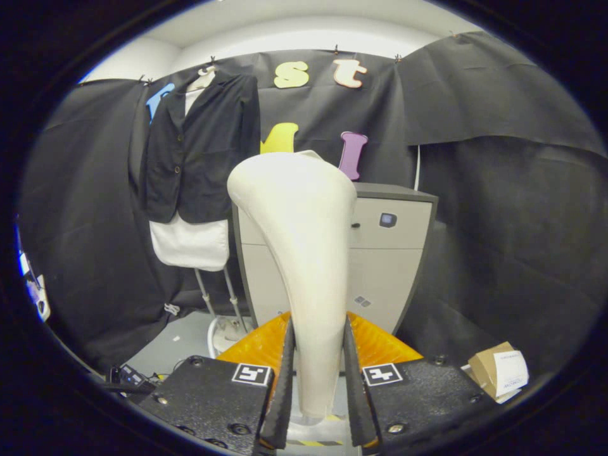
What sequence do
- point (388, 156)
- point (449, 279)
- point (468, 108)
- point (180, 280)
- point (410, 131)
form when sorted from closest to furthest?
1. point (468, 108)
2. point (449, 279)
3. point (410, 131)
4. point (388, 156)
5. point (180, 280)

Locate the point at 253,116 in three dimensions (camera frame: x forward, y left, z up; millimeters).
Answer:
(555, 169, 407)

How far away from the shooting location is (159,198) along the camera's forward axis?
557 millimetres

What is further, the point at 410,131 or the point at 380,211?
the point at 410,131

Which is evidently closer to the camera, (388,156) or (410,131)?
(410,131)

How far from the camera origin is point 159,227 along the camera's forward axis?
57.5 centimetres

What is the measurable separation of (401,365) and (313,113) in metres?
1.11

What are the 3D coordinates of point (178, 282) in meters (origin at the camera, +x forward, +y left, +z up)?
(1.304, 0.956, -0.454)

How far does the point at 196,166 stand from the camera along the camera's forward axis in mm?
537

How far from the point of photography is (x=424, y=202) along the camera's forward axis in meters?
0.46

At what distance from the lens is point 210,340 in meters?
0.83

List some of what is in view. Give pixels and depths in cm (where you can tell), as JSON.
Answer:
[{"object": "black jacket", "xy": [199, 149], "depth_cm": 52.7}, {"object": "grey cabinet", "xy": [392, 253], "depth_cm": 51.5}, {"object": "small cardboard box", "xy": [497, 373]}, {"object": "cream-white garment steamer", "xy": [301, 253], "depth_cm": 13.0}, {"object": "white shirt", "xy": [190, 244], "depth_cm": 58.5}, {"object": "stand", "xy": [234, 303], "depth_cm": 83.5}]

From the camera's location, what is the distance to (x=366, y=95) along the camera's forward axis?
0.86 meters

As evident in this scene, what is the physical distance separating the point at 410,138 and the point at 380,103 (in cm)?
29.2

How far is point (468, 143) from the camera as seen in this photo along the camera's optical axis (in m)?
0.52

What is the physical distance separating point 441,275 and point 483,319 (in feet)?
1.07

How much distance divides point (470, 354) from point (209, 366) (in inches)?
37.14

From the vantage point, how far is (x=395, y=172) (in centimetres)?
97.6
